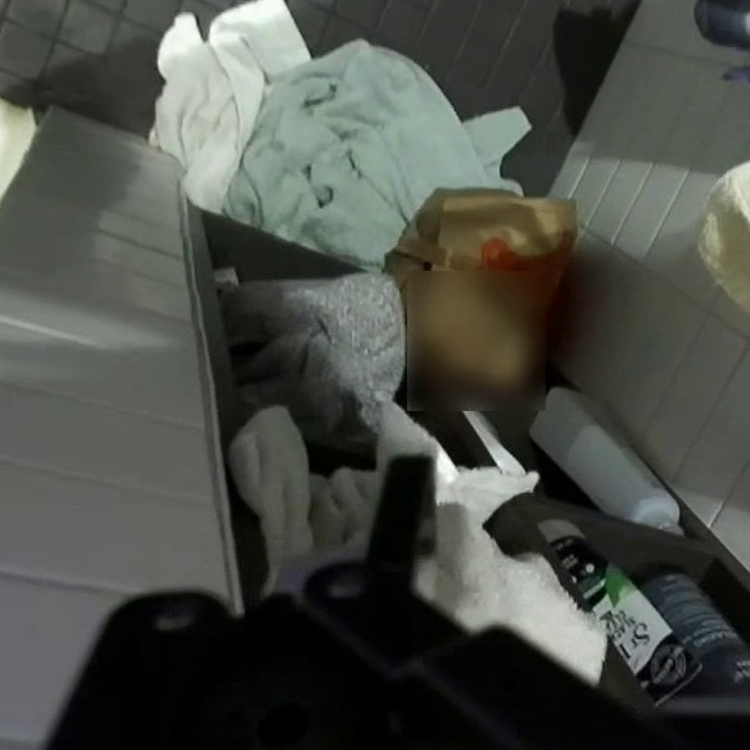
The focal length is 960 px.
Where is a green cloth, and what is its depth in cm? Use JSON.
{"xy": [363, 143], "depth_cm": 111.2}
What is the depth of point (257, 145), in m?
1.065
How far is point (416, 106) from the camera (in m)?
1.139
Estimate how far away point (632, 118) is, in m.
1.133
